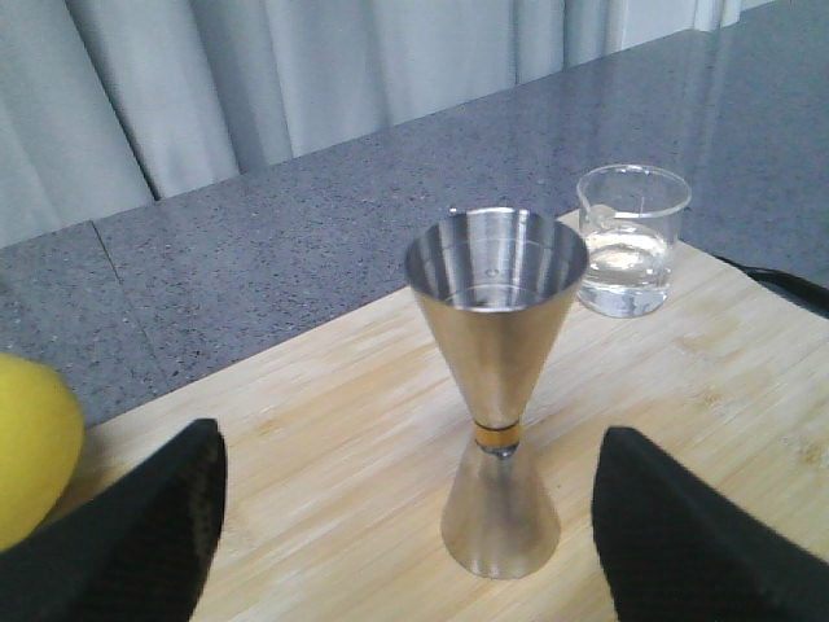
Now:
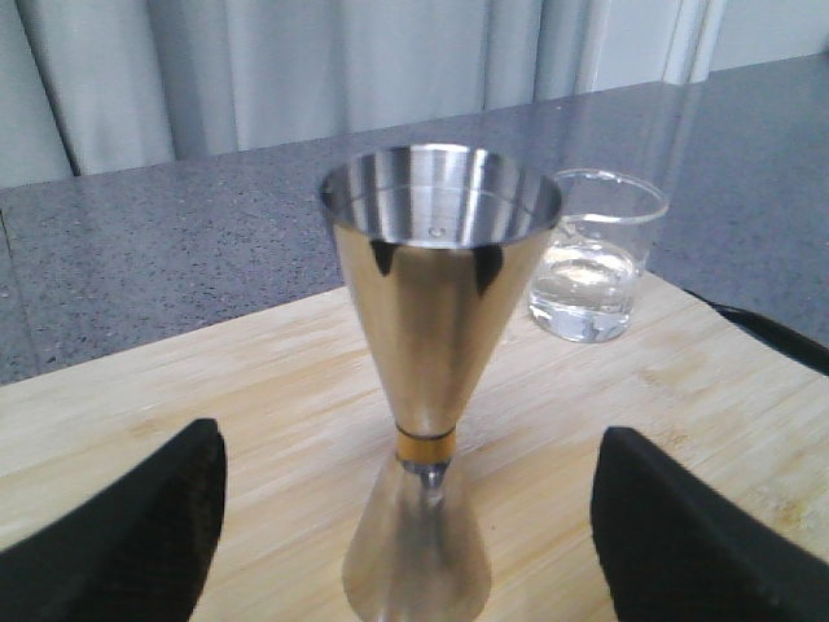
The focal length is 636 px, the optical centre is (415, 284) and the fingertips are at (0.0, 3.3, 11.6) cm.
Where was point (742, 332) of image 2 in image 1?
[772, 293]
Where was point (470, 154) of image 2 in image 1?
[515, 214]
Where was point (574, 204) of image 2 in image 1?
[608, 192]
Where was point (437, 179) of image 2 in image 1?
[489, 233]
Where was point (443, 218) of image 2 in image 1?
[497, 262]
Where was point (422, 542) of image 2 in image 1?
[502, 504]
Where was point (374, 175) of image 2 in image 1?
[440, 238]
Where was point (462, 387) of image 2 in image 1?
[522, 391]
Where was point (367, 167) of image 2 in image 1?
[433, 235]
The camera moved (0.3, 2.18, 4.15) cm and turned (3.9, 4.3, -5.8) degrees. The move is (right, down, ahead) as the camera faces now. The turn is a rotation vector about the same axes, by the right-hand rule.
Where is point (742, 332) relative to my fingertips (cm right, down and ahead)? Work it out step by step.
In image 1: (772, 293)
Lens distortion: small
With the camera's turn undone = (772, 293) rotated by (-3.9, -4.3, 5.8) degrees = (709, 368)
Parallax in y = 368 - 332 = 36 px
Pixels from centre = 368 - 284 = 84 px
Depth = (focal length * move down - pixels from centre * move ahead) / parallax = (636 * 2.18 - 84 * 4.15) / 36 = (1386.48 - 348.6) / 36 = 1037.88 / 36 = 28.8 cm
Right of the camera ~ 14.6 cm
Down from the camera ~ 2.1 cm
From the fingertips = (right, down, depth) - fingertips = (14.6, 2.1, 28.8) - (0.0, 3.3, 11.6) = (14.6, -1.2, 17.2) cm
Would the fingertips close on that exact spot? no
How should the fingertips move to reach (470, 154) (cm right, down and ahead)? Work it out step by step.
In image 1: (515, 214)
Lens distortion: small
With the camera's turn undone = (515, 214) rotated by (-3.9, -4.3, 5.8) degrees = (471, 266)
Parallax in y = 266 - 154 = 112 px
Pixels from centre = 266 - 284 = -18 px
Depth = (focal length * move down - pixels from centre * move ahead) / parallax = (636 * 2.18 - (-18) * 4.15) / 112 = (1386.48 - (-74.7)) / 112 = 1461.18 / 112 = 13.0 cm
Right of the camera = (x - centre x) * depth / focal length = (470 - 415) * 13.0 / 636 = 1.1 cm
Down from the camera = (y - centre y) * depth / focal length = (154 - 284) * 13.0 / 636 = -2.7 cm
From the fingertips = (right, down, depth) - fingertips = (1.1, -2.7, 13.0) - (0.0, 3.3, 11.6) = (1.1, -6.0, 1.4) cm
Would the fingertips close on that exact spot? no
